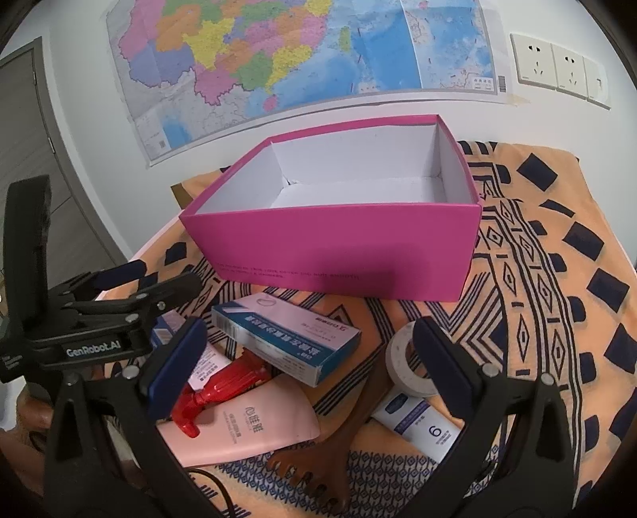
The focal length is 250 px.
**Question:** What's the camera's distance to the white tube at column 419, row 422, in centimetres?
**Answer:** About 11.9 cm.

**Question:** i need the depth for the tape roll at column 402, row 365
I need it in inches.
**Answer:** About 5.7 in.

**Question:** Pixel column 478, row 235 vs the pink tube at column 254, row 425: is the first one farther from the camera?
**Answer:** Yes.

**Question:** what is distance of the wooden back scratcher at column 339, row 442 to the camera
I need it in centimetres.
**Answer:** About 13.0 cm.

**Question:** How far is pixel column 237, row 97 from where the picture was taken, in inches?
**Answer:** About 16.3 in.

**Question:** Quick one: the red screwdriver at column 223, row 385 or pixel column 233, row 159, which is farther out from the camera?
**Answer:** Pixel column 233, row 159.

